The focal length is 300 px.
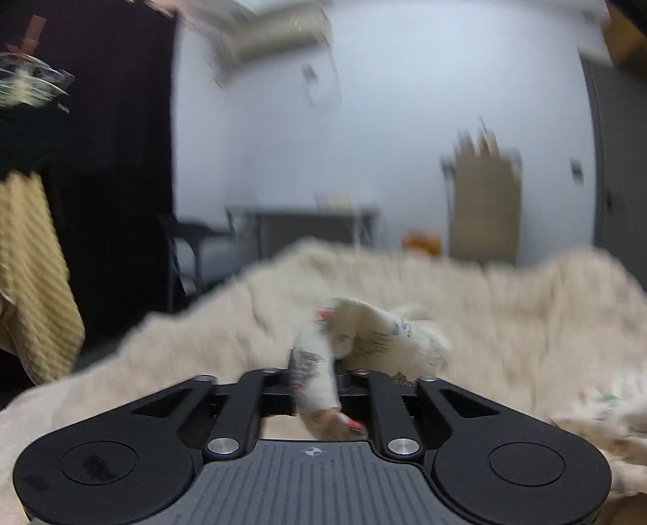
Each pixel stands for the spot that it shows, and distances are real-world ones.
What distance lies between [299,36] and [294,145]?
3.163 feet

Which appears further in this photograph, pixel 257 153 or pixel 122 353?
pixel 257 153

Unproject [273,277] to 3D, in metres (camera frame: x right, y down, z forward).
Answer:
(-0.137, -0.037, 0.977)

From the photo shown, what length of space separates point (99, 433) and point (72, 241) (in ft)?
5.789

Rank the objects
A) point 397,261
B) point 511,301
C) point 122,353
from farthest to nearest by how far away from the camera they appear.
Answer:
1. point 397,261
2. point 511,301
3. point 122,353

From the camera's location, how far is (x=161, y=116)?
1679 millimetres

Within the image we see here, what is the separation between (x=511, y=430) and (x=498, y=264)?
1724 millimetres

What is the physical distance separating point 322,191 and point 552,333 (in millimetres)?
1954

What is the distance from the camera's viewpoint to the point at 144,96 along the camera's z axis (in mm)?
1507

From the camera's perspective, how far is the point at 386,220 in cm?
207.0

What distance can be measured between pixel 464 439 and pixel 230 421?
5.9 centimetres

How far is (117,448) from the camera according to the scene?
53 millimetres

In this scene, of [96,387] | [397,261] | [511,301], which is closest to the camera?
[96,387]

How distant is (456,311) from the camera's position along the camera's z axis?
0.677m

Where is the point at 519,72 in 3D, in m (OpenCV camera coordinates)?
(1.383, -1.479, 1.346)

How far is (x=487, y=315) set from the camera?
66.3 cm

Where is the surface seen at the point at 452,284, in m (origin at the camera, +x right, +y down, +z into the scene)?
(0.421, -0.012, 0.887)

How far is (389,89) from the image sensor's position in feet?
5.878

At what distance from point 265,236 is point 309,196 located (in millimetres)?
451

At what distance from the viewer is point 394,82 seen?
1762 mm

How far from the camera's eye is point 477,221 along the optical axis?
4.829 feet

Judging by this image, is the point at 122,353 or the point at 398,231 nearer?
the point at 122,353

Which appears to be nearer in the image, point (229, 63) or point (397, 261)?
point (397, 261)
